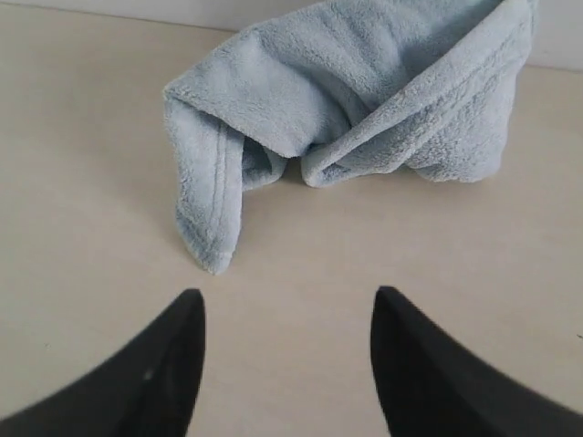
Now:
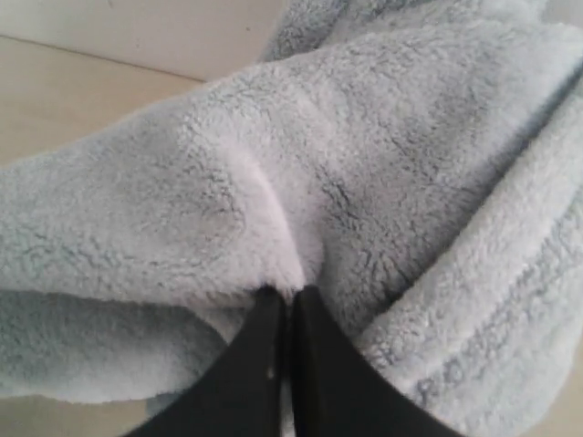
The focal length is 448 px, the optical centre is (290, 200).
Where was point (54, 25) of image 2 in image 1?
[210, 14]
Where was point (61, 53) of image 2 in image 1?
[216, 31]
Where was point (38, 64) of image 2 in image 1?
[204, 38]
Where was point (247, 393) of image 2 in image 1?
on the gripper
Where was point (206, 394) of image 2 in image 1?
on the gripper
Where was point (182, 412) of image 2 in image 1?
on the gripper
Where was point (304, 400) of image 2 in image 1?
on the gripper
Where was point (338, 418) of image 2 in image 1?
on the gripper
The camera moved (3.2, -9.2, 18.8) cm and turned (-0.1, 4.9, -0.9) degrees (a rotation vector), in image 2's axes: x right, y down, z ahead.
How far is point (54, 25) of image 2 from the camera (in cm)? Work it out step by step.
Match in image 1: (210, 14)
Lens distortion: small
With the camera's turn undone = (210, 14) rotated by (0.1, -4.9, 0.9) degrees = (173, 8)
Parallax in x = 173 − 54 = 119 px
Pixels from centre = 173 − 290 = -117 px
Depth = (focal length × move right − pixels from centre × move ahead) ÷ parallax = (448 × 3.2 − (-117) × 18.8) ÷ 119 = (1433.6 − (-2199.6)) ÷ 119 = 3633.2 ÷ 119 = 30.5 cm
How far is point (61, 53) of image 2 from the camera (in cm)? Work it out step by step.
Match in image 1: (216, 31)
Lens distortion: small
With the camera's turn undone = (216, 31) rotated by (0.1, -4.9, 0.9) degrees = (179, 26)
Parallax in x = 179 − 61 = 118 px
Pixels from centre = 179 − 290 = -111 px
Depth = (focal length × move right − pixels from centre × move ahead) ÷ parallax = (448 × 3.2 − (-111) × 18.8) ÷ 118 = (1433.6 − (-2086.8)) ÷ 118 = 3520.4 ÷ 118 = 29.8 cm
